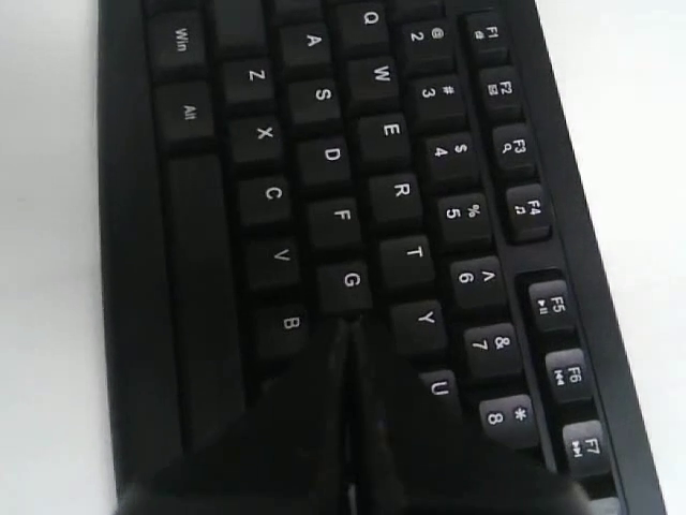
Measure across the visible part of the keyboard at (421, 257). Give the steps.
True size ~ 14.6 cm
Opposite edges: (102, 257), (599, 257)
Size in pixels = 599 - 102 = 497 px
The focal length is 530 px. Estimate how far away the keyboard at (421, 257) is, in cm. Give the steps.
Depth = focal length * true size / size in pixels = 530 * 14.6 / 497 = 15.6 cm
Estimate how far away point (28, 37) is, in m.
0.181
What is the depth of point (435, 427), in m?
0.071
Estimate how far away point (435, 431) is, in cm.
7.0
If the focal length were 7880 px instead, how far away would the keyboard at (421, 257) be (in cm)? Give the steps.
Depth = focal length * true size / size in pixels = 7880 * 14.6 / 497 = 231.5 cm
